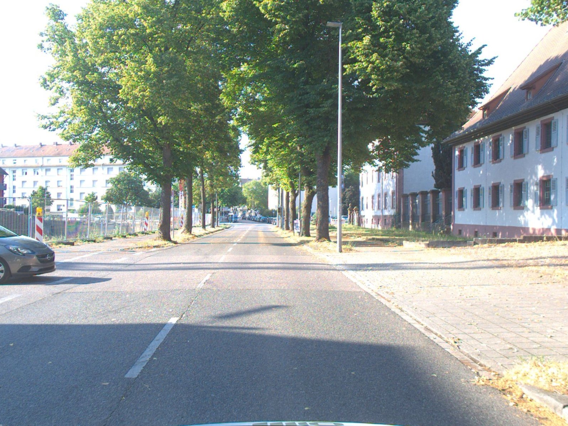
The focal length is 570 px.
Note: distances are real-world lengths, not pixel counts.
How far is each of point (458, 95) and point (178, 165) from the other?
53.0 feet

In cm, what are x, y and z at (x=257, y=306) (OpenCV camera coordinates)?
(-41, 138, 883)

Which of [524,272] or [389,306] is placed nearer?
[389,306]

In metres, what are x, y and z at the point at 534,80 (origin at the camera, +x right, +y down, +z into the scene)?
(14.62, -7.37, 33.90)

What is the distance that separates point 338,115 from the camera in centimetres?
2645

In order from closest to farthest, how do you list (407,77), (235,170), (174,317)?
(174,317) → (407,77) → (235,170)

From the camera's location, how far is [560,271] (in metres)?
12.9

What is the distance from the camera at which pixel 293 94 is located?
26.4m

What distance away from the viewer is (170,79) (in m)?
25.0

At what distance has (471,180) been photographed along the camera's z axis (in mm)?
42081

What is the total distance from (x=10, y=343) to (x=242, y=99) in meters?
32.5

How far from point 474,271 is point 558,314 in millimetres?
5436

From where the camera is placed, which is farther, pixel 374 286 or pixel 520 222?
pixel 520 222

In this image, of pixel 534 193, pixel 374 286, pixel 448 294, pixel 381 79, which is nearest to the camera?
pixel 448 294

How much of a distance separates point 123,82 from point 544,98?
72.5 feet

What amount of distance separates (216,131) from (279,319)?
1302 inches

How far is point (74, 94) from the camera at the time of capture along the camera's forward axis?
97.2 feet

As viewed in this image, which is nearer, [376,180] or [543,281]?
[543,281]

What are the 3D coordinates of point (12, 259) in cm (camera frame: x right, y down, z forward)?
(-604, 99, 1257)

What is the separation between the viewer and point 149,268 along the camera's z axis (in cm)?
1557

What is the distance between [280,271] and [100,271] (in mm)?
4945

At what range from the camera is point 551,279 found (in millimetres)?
11891

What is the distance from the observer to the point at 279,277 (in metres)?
12.8
